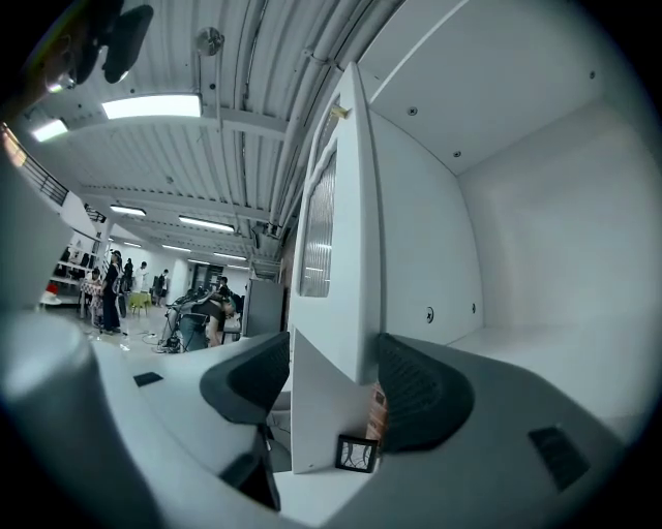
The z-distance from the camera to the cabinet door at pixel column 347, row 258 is 0.11 m.
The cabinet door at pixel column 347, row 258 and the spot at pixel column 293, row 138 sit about 1.41 m from each other.
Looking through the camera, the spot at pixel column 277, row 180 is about 1.56 m away.
